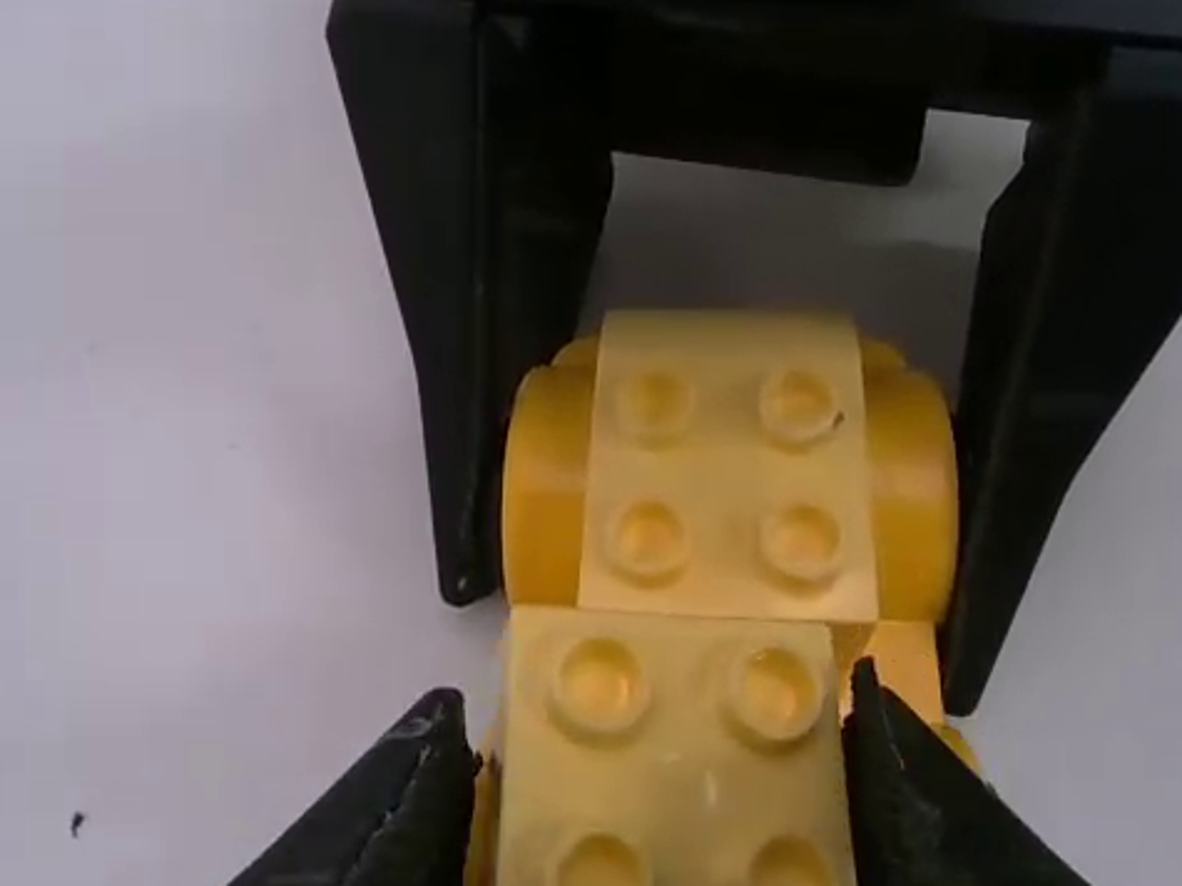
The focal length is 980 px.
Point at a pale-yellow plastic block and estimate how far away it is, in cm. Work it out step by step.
Pixel: (675, 805)
Edges: (501, 791), (844, 791)
Span in pixels = 844 - 501 = 343 px
Real span ≈ 3.1 cm
Distance = focal length × real span / span in pixels = 980 × 3.1 / 343 = 8.9 cm
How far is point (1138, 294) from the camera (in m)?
0.099
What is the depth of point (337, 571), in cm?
14.8
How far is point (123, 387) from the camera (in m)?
0.168
